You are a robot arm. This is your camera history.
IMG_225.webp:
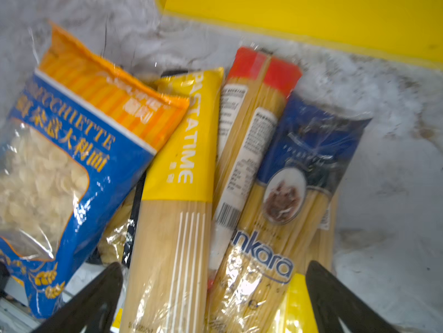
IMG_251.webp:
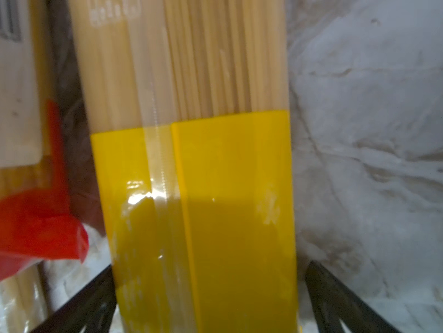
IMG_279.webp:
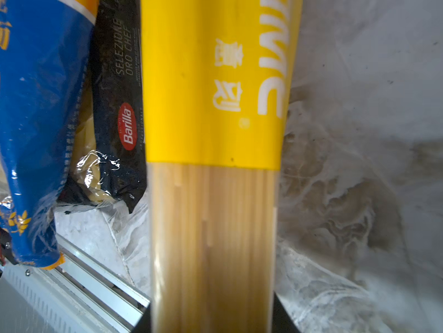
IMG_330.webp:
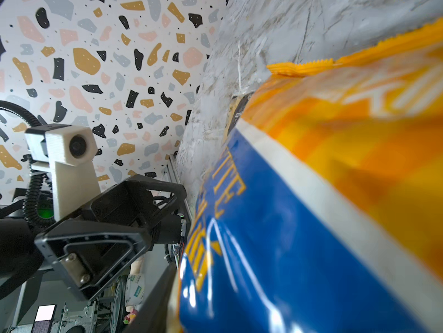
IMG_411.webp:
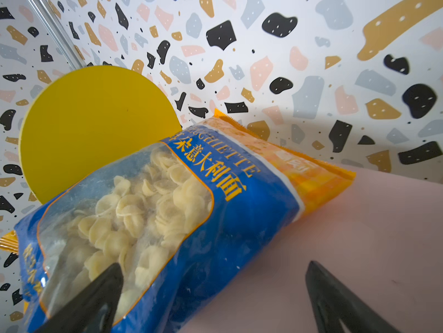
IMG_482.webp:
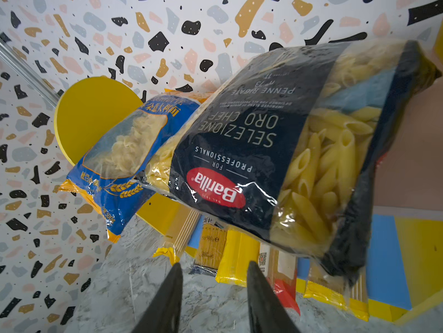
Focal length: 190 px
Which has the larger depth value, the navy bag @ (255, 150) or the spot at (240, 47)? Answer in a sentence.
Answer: My answer is the spot at (240, 47).
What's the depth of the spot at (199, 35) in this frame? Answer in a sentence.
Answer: It's 42.9cm away.
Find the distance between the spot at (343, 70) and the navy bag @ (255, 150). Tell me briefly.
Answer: Somewhere around 8.5cm.
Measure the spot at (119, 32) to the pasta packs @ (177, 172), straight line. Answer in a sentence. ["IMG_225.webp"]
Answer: The distance is about 29.6cm.
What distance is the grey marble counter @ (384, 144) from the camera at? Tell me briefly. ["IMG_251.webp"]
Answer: About 8.8cm from the camera.
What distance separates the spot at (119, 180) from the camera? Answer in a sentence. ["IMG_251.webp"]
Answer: I'd estimate 6.8cm.
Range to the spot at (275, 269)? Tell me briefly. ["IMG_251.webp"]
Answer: 7.4cm from the camera.
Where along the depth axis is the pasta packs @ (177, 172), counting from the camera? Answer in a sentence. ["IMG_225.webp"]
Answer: It's about 18.6cm away.
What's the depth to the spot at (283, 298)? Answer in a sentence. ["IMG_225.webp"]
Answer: Its depth is about 19.0cm.
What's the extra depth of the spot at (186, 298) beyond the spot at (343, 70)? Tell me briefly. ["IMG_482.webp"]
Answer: Around 41.4cm deeper.
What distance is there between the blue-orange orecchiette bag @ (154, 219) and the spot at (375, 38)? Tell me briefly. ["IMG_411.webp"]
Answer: approx 30.7cm
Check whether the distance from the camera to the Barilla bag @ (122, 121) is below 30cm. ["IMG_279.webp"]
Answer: yes
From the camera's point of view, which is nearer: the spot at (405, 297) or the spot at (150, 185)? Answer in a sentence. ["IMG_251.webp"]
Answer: The spot at (150, 185) is in front.
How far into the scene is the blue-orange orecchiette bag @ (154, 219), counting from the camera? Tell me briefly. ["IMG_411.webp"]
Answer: 13.0cm, roughly.
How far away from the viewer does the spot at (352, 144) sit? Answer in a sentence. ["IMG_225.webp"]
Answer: It's roughly 18.6cm from the lens.
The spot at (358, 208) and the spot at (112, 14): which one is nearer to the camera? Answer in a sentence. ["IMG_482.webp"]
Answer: The closer one is the spot at (358, 208).
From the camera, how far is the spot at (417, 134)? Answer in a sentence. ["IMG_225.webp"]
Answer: Its depth is about 22.8cm.
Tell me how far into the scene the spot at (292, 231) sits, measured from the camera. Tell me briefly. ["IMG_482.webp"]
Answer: Approximately 12.8cm.
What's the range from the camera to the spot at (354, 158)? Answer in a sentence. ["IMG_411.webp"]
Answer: It's about 32.9cm away.
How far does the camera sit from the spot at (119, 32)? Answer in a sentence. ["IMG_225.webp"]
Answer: I'd estimate 32.0cm.
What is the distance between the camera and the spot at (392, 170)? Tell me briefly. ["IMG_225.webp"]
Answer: 22.5cm from the camera.
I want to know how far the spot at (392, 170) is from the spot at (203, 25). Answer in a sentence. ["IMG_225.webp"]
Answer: It's about 32.3cm.
